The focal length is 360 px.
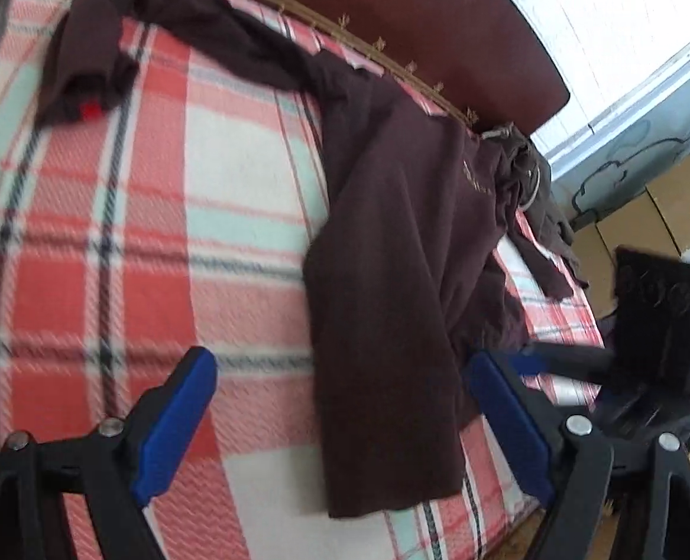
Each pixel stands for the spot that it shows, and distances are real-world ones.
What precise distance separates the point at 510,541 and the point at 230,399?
0.22m

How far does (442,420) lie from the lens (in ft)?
0.49

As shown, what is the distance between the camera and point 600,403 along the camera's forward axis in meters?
0.16

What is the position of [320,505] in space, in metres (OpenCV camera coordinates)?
(-0.010, 0.097, 0.133)

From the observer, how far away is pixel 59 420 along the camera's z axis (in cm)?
8.6

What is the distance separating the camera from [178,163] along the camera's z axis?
0.562 ft

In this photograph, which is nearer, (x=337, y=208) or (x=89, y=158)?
(x=89, y=158)

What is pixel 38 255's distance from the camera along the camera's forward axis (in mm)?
103

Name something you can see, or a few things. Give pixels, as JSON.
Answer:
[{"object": "brown shirt", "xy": [474, 182]}]

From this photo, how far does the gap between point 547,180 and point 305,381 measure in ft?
2.26

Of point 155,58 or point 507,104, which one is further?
point 507,104

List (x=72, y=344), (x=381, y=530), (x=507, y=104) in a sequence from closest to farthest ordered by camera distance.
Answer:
(x=72, y=344), (x=381, y=530), (x=507, y=104)

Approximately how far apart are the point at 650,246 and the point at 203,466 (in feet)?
4.97

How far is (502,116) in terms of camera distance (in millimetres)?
640

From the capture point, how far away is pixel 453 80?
1.762ft

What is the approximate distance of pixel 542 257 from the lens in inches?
19.23

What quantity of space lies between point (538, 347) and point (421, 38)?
48.6 cm

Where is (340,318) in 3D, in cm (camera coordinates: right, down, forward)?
(-0.2, 1.8, 17.4)
